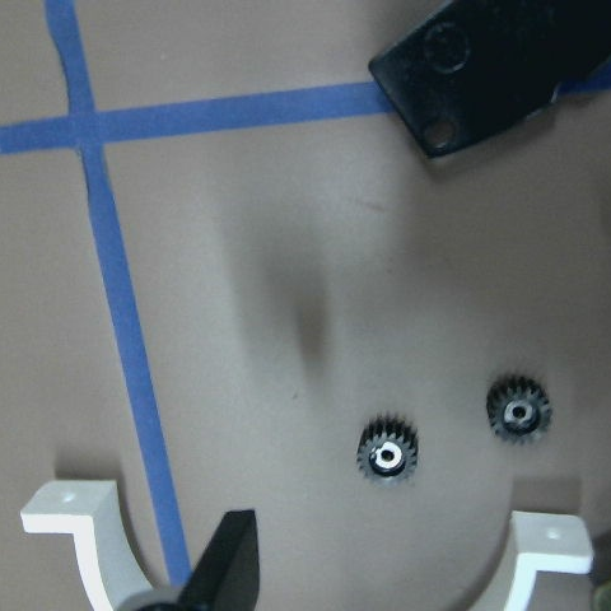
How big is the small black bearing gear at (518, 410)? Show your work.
True size ≈ 2.3 cm
Opposite edges: (518, 377), (518, 442)
Apparent size = 442 - 377 = 65 px
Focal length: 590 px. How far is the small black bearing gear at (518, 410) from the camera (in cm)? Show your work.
Depth = focal length × true size / apparent size = 590 × 2.3 / 65 = 20.9 cm
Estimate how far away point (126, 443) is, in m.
0.224
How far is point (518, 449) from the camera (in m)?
0.216
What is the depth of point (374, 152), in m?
0.188
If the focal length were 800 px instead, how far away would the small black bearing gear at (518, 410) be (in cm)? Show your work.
Depth = focal length × true size / apparent size = 800 × 2.3 / 65 = 28.3 cm
